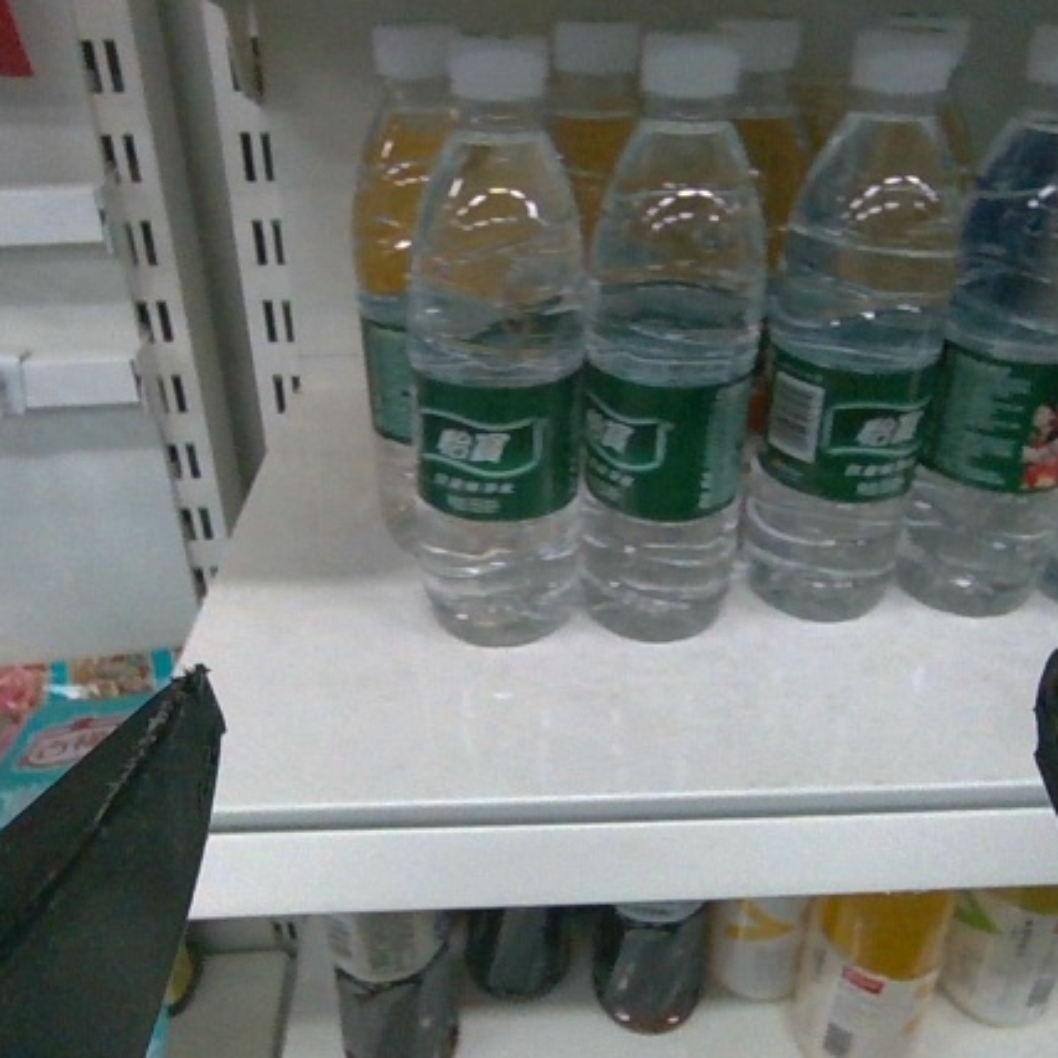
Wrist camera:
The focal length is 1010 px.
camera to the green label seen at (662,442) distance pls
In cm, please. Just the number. 35.2
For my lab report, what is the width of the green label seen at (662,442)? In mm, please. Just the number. 55
